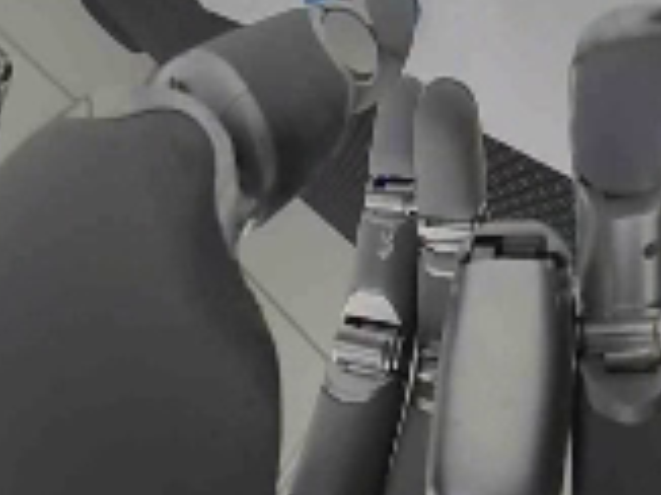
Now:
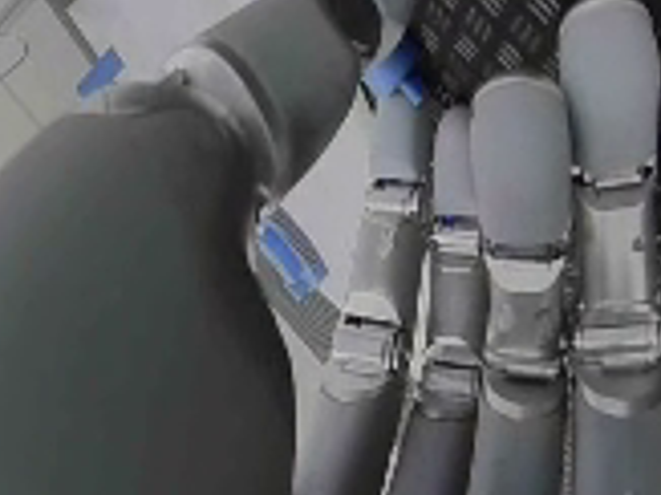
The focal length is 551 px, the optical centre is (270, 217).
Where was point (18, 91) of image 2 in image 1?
out of view
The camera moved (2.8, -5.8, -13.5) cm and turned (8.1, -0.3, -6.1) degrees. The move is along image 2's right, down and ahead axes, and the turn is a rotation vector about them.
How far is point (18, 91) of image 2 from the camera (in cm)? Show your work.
In image 1: out of view, so can't triangulate
Estimated depth ≈ 172.9 cm
